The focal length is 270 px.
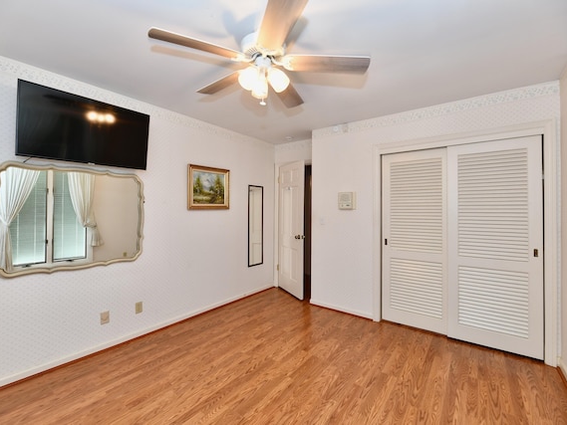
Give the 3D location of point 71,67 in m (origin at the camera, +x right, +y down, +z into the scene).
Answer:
(-1.69, -1.16, 2.13)

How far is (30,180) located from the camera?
2114 mm

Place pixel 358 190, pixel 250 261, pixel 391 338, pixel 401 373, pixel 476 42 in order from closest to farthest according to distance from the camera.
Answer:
pixel 476 42 < pixel 401 373 < pixel 391 338 < pixel 358 190 < pixel 250 261

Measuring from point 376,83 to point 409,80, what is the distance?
0.27 metres

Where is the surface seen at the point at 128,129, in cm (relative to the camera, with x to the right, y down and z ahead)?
(-149, -79, 257)

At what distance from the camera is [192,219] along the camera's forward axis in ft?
11.0

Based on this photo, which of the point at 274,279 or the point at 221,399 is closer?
the point at 221,399

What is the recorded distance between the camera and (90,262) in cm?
247

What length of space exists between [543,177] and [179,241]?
145 inches

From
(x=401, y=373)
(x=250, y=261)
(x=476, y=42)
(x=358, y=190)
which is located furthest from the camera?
(x=250, y=261)

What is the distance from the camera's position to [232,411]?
1809 millimetres

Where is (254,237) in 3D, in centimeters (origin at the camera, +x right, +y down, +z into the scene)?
(-46, 40, 429)

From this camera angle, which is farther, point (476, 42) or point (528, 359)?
point (528, 359)

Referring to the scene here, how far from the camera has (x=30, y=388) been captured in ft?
6.58

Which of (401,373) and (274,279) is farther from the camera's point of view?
(274,279)

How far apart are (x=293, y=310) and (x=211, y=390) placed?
1722 millimetres

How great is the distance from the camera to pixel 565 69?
213cm

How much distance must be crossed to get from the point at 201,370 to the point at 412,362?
1.82 metres

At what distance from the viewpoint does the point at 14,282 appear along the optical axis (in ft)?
6.76

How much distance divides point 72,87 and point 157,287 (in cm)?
208

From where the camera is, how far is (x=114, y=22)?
162 centimetres

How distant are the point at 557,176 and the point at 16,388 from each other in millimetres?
4640

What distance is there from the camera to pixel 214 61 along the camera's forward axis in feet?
6.56
